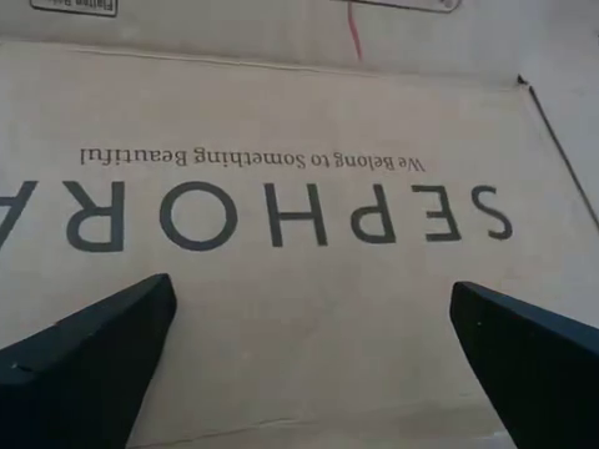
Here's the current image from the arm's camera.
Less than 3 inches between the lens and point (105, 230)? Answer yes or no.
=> no
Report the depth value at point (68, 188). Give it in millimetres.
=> approximately 114 millimetres
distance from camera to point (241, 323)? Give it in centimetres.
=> approximately 11.1 centimetres
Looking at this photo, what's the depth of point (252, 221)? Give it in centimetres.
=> approximately 12.7 centimetres
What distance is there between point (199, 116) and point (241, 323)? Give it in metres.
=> approximately 0.074 metres
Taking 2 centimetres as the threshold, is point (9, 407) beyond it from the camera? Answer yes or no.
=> yes
